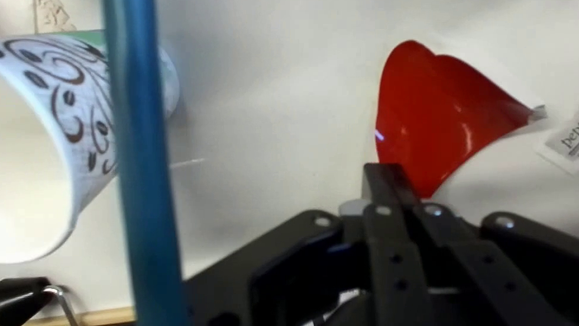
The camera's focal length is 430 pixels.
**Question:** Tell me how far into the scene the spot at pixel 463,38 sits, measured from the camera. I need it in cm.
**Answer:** roughly 21.2cm

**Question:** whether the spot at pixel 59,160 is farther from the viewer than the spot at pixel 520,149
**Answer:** no

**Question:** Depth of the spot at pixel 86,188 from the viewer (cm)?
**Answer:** roughly 16.1cm

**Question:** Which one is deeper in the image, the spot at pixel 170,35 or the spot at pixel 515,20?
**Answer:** the spot at pixel 170,35

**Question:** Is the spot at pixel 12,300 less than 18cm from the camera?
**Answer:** no

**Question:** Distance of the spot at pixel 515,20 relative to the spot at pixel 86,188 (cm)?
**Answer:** roughly 20.3cm

